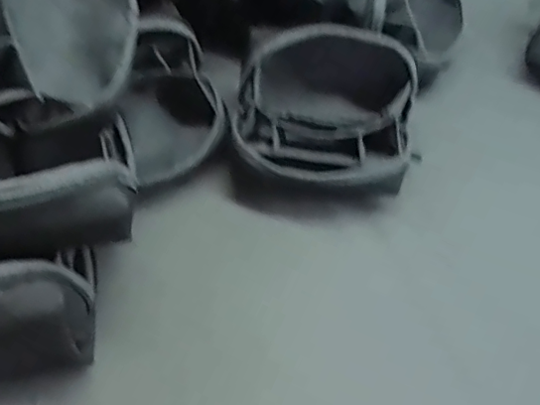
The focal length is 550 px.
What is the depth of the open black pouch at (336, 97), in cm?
52.3
